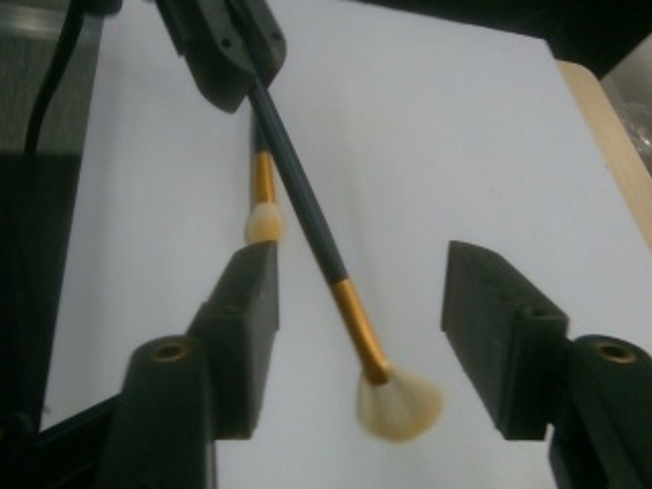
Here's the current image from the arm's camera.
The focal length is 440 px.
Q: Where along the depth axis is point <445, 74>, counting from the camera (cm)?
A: 47.3 centimeters
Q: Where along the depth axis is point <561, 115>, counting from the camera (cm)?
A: 50.9 centimeters
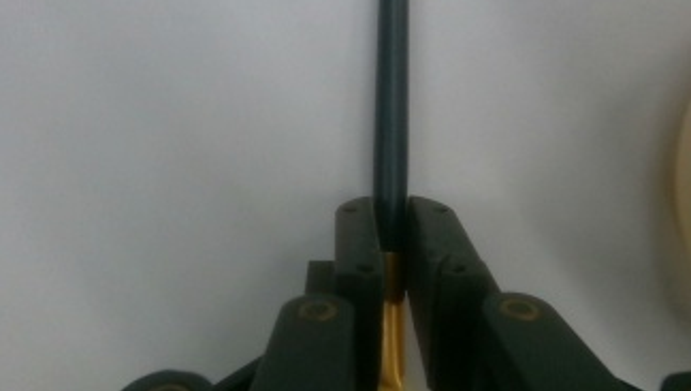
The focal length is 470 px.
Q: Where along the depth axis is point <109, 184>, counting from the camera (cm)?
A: 12.2 centimeters
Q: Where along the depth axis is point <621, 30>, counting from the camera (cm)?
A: 11.8 centimeters
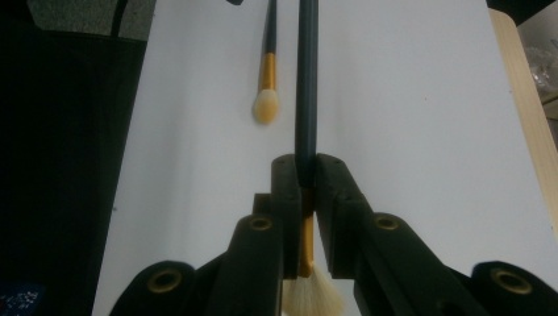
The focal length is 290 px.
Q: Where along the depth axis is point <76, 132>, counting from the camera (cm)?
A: 24.3 centimeters
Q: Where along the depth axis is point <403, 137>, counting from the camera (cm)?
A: 34.6 centimeters
